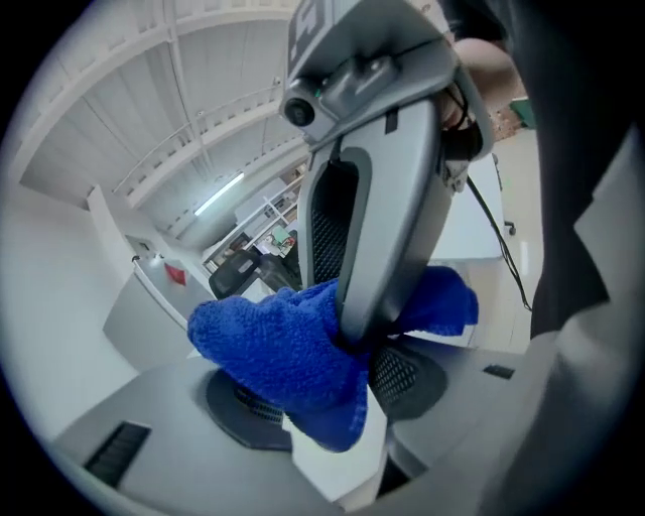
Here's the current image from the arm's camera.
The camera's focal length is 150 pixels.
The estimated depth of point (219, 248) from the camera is 278 cm.
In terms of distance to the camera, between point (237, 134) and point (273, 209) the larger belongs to point (273, 209).
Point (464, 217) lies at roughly 41 cm from the camera.
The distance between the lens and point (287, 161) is 357 cm.
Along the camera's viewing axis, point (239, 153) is 239 cm out.
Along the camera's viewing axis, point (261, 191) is 362 cm out.
